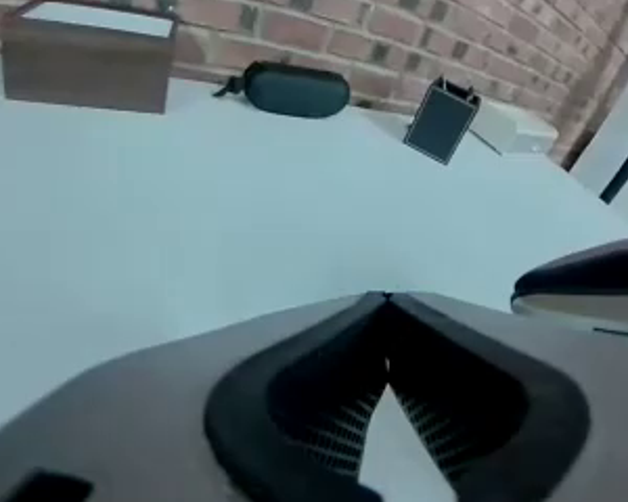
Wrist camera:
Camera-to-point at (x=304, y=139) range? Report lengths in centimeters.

42.1 cm.

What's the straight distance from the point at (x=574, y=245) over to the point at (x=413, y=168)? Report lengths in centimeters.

31.4 cm.

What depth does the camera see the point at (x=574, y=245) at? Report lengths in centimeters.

43.4 cm.

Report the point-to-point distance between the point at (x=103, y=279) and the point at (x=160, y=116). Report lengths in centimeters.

22.5 cm.

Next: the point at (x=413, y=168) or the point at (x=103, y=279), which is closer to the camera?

The point at (x=103, y=279).

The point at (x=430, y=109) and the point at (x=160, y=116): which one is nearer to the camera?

The point at (x=160, y=116).

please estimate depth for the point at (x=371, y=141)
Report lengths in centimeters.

47.4 cm.

